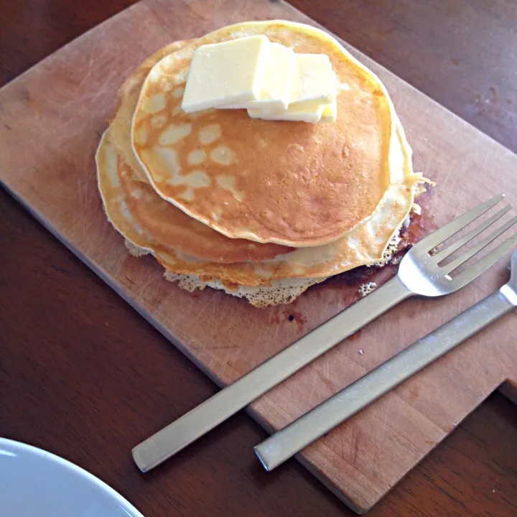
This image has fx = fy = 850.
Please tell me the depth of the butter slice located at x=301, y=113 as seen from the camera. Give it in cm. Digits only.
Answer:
37.9
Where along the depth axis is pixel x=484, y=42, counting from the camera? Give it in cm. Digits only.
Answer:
50.0
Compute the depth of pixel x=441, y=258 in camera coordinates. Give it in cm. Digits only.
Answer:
40.0
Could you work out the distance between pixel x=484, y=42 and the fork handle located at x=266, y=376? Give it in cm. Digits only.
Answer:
25.7
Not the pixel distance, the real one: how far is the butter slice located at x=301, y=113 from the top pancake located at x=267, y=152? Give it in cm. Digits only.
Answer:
2.3
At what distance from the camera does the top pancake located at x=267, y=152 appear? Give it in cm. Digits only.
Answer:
38.1
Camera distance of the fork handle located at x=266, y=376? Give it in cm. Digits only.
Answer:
36.9
